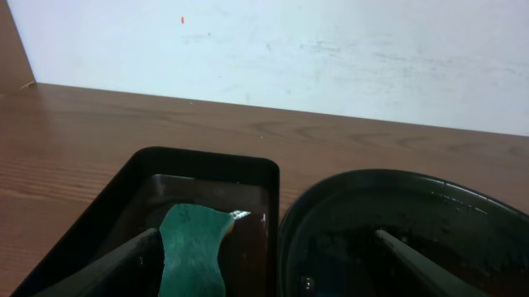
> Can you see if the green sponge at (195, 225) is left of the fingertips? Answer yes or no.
Yes
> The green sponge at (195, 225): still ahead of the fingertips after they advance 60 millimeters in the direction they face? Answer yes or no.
Yes
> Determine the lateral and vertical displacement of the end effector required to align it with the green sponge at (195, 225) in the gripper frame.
Left by 68 millimeters / down by 110 millimeters
